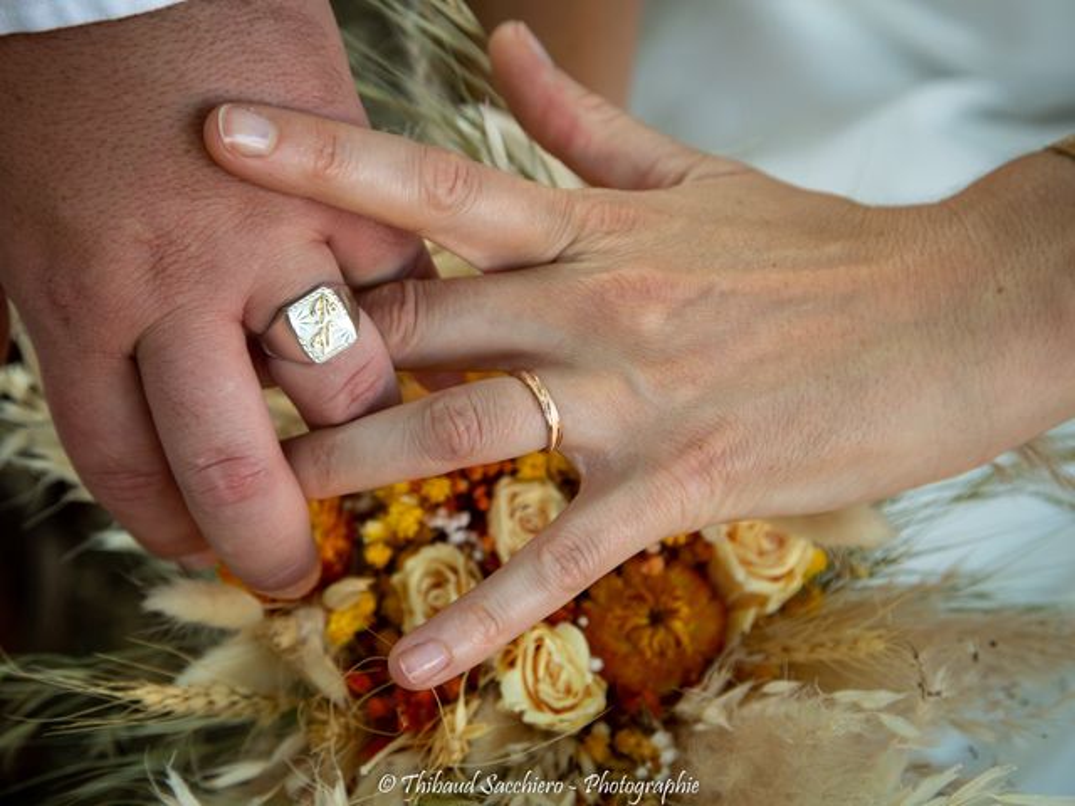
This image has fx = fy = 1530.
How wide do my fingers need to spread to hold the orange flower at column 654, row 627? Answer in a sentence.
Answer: In reality, the orange flower at column 654, row 627 is 3.3 centimetres wide.
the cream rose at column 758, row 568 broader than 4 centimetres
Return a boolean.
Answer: False
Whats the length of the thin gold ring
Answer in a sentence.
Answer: The actual length of the thin gold ring is close to 2.0 centimetres.
